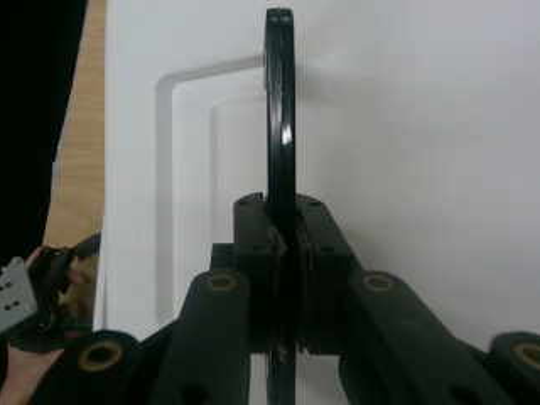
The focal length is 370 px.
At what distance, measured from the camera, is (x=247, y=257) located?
0.257 ft

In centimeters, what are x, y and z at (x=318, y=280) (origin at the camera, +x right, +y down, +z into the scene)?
(1.0, 1.7, 7.8)

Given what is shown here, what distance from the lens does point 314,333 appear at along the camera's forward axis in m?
0.080

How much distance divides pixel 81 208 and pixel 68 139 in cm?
10.2

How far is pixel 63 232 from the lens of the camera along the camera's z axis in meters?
0.475

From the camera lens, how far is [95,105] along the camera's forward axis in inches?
18.06

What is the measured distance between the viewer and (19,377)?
0.349 meters

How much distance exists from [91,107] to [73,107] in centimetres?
4.0

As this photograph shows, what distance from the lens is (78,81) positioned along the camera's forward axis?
47.9 cm

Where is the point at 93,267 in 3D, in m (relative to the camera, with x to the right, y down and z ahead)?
(-0.213, 0.079, 0.428)

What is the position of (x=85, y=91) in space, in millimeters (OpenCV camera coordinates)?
(-246, -147, 470)

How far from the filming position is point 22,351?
339mm

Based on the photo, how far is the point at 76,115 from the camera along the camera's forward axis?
0.477m

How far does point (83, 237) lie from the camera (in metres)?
0.454
